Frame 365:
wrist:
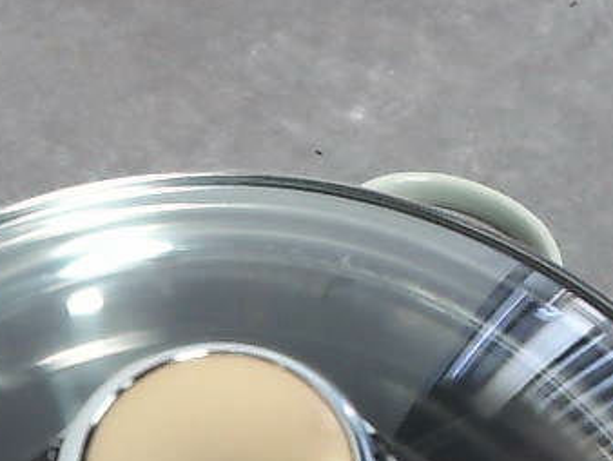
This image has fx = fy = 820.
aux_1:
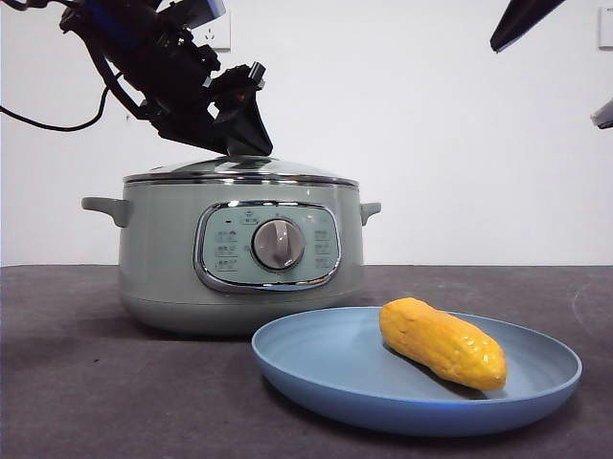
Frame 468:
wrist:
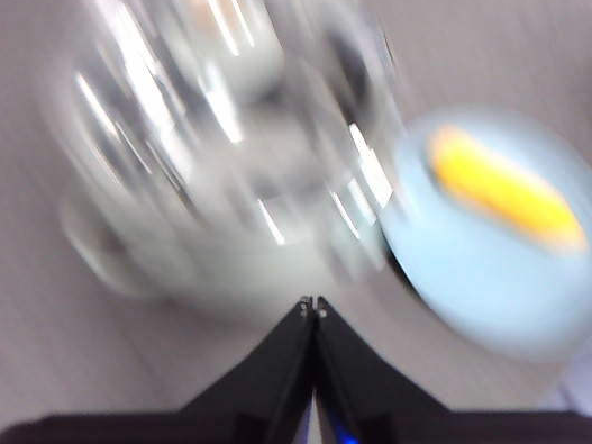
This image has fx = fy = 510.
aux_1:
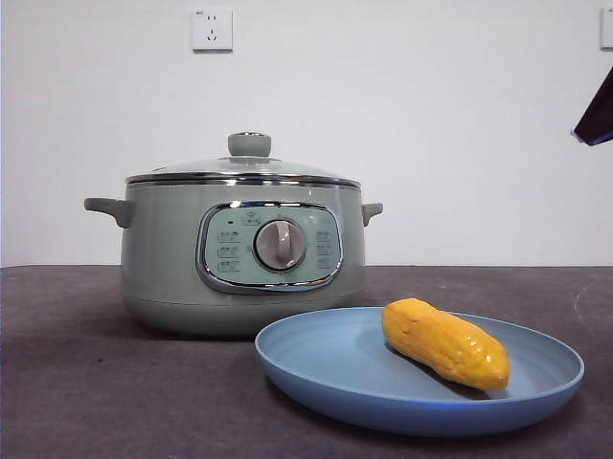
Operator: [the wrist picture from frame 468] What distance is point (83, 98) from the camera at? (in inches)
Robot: 14.9 in
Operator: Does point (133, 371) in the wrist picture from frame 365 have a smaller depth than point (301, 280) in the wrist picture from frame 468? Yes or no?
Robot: Yes
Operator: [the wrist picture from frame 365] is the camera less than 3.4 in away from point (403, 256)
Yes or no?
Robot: No
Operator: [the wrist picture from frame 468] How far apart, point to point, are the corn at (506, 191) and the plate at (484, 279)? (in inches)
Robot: 3.2 in
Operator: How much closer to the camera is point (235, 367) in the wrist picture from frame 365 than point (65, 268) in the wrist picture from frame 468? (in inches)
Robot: 14.2 in
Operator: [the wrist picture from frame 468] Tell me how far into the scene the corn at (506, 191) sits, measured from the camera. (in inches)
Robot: 17.5 in
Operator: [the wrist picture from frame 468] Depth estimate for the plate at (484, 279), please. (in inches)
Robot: 17.0 in
